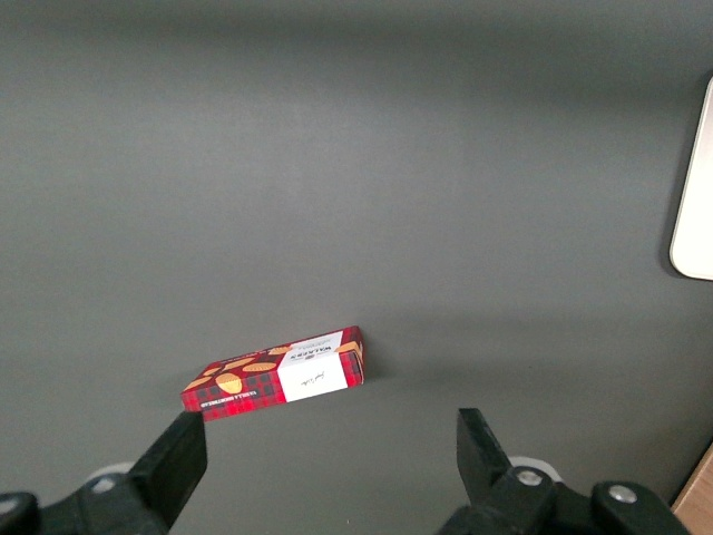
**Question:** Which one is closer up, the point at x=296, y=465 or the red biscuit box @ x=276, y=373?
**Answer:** The red biscuit box @ x=276, y=373 is closest.

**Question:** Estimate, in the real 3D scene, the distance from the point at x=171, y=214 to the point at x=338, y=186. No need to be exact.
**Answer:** They're about 8 in apart.

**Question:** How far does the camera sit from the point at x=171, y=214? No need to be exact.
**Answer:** The camera is 21 in from the point at x=171, y=214.

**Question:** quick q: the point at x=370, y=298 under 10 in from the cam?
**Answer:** No

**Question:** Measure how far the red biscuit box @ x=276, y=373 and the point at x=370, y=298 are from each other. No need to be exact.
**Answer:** They're about 6 in apart.

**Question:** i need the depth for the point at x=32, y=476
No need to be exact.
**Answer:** It's about 24 in away.

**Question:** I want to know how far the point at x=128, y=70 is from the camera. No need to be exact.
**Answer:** Roughly 20 in.

